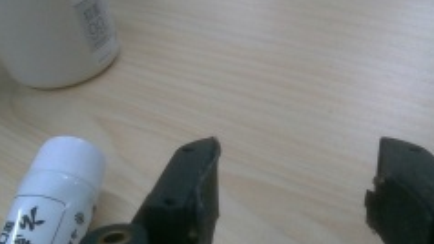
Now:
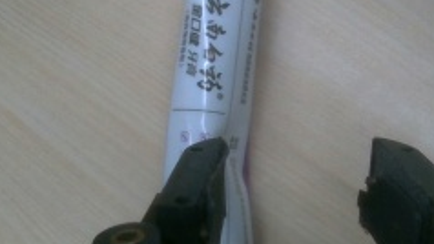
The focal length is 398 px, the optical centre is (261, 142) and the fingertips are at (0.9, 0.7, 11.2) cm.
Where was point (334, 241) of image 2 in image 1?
out of view
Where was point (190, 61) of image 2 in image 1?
out of view
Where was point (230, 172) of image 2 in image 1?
out of view
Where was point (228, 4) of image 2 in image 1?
[43, 221]
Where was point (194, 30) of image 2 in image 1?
out of view
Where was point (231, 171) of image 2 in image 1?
out of view
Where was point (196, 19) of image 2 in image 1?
[4, 233]
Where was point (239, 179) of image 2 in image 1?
out of view
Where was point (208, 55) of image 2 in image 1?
out of view
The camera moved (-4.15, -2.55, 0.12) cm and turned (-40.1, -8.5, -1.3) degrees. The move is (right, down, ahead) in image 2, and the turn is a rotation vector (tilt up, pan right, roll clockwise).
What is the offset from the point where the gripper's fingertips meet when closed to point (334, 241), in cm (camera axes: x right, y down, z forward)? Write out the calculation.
Match in image 1: out of view, so can't triangulate
Depth ≈ 14.3 cm
Right of the camera = (x − centre x) × depth / focal length = (334 − 261) × 14.3 / 398 = 2.6 cm
Down from the camera = (y − centre y) × depth / focal length = (241 − 142) × 14.3 / 398 = 3.6 cm
From the fingertips = (right, down, depth) − fingertips = (2.6, 3.6, 14.3) − (0.9, 0.7, 11.2) = (1.7, 2.9, 3.1) cm
Between the fingers? no
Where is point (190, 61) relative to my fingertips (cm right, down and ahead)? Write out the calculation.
Match in image 1: out of view, so can't triangulate
Depth ≈ 12.3 cm
Right of the camera = (x − centre x) × depth / focal length = (190 − 261) × 12.3 / 398 = -2.2 cm
Down from the camera = (y − centre y) × depth / focal length = (61 − 142) × 12.3 / 398 = -2.5 cm
From the fingertips = (right, down, depth) − fingertips = (-2.2, -2.5, 12.3) − (0.9, 0.7, 11.2) = (-3.1, -3.2, 1.1) cm
Between the fingers? no
